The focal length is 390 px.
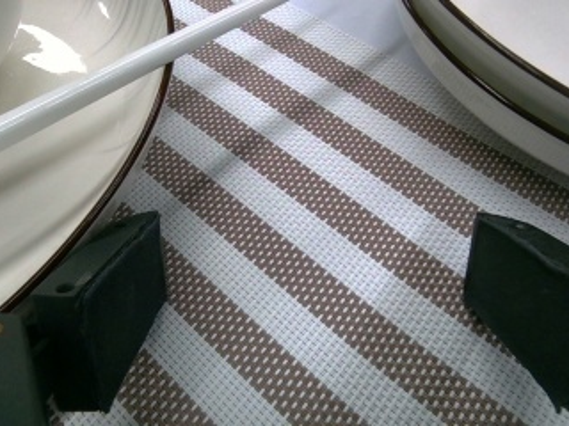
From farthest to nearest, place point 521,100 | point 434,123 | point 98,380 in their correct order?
point 434,123
point 521,100
point 98,380

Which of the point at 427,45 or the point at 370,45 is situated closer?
the point at 427,45

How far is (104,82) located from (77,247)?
39 millimetres

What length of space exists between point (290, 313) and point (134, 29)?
0.335 ft

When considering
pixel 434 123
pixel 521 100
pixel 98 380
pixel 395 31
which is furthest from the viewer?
pixel 395 31

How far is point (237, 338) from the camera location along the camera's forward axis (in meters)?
0.095

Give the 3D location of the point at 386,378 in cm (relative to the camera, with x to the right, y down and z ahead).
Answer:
(2.4, 3.9, 9.1)

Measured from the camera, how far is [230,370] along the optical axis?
0.092m

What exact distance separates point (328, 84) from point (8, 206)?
10.6 cm

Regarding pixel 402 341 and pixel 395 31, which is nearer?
pixel 402 341

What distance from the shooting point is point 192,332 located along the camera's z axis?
0.314 feet

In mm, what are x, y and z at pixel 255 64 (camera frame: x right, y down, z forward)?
(-11, -54, 141)

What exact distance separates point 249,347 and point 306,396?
0.057 feet

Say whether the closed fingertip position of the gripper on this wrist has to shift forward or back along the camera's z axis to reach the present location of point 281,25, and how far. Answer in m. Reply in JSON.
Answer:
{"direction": "forward", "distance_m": 0.038}

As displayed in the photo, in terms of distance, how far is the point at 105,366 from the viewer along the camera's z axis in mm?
62

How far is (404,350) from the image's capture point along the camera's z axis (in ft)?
0.308

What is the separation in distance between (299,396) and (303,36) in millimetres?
126

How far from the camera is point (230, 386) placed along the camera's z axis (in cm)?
9.0

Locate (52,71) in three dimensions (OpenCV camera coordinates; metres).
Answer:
(-0.077, -0.047, 0.127)

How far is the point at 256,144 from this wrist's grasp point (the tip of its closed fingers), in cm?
3.6

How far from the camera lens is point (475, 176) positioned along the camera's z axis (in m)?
0.118

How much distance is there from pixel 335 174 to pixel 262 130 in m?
0.029

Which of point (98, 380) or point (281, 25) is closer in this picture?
point (98, 380)

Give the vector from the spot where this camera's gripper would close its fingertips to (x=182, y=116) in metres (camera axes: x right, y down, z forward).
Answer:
(-0.043, -0.040, 0.015)

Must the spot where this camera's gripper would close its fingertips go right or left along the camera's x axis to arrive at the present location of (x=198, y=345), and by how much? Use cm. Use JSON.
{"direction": "left", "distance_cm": 3.0}

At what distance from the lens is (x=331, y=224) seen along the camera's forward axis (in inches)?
4.33

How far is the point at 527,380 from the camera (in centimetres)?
9.1
